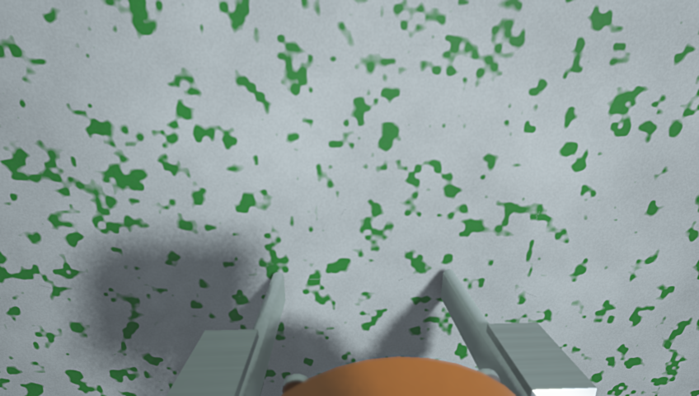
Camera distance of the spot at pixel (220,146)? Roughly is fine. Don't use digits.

Ten centimetres.

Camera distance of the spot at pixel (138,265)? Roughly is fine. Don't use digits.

Twelve centimetres.

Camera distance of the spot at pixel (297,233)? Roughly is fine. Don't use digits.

Eleven centimetres.

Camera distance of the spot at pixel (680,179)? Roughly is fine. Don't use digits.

Eleven centimetres.

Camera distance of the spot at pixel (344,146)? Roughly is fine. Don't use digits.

Ten centimetres.

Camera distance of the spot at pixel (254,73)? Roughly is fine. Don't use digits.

Ten centimetres.

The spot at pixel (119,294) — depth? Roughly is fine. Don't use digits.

Twelve centimetres.

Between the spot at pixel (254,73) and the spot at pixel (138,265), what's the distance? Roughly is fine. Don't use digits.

Eight centimetres.

